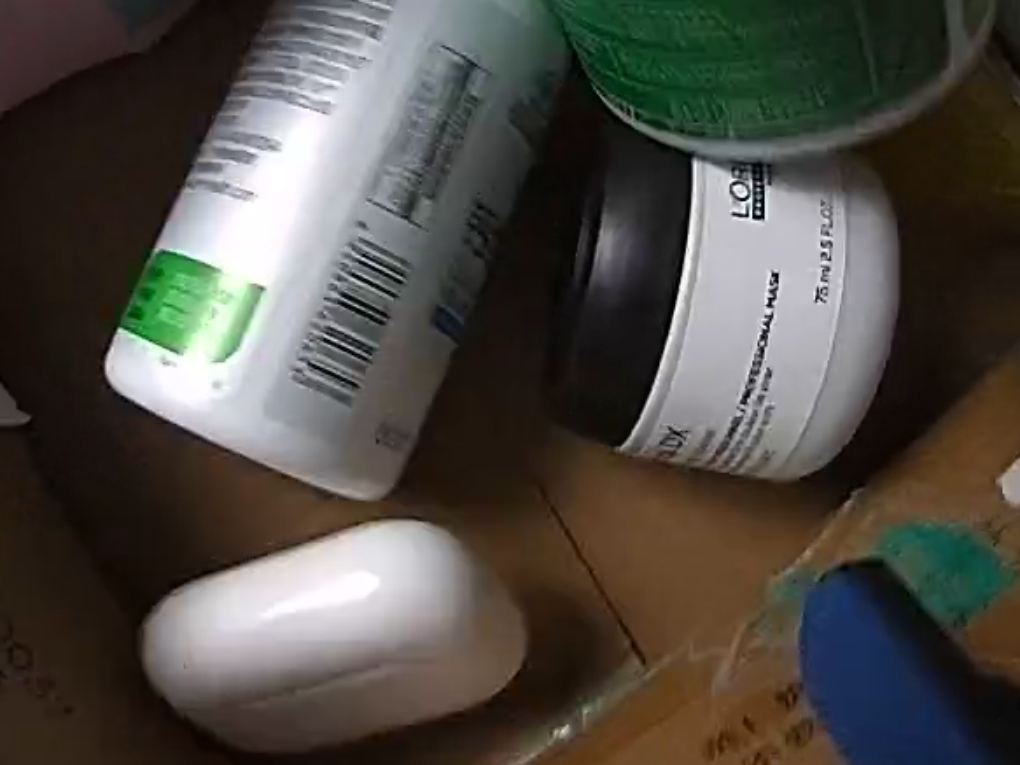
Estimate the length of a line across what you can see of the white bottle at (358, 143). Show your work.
True size ≈ 4.6 cm
Edges: (231, 88), (510, 210)
Size in the image = √((510 - 231)² + (210 - 88)²) = 305 px
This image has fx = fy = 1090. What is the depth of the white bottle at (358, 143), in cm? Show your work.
Distance from the camera = focal length × true size / size in the image = 1090 × 4.6 / 305 = 16.4 cm
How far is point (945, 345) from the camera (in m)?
0.186
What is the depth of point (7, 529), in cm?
16.2
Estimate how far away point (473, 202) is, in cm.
15.7
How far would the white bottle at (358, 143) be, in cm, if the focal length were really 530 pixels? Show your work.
Distance from the camera = focal length × true size / size in the image = 530 × 4.6 / 305 = 8.0 cm
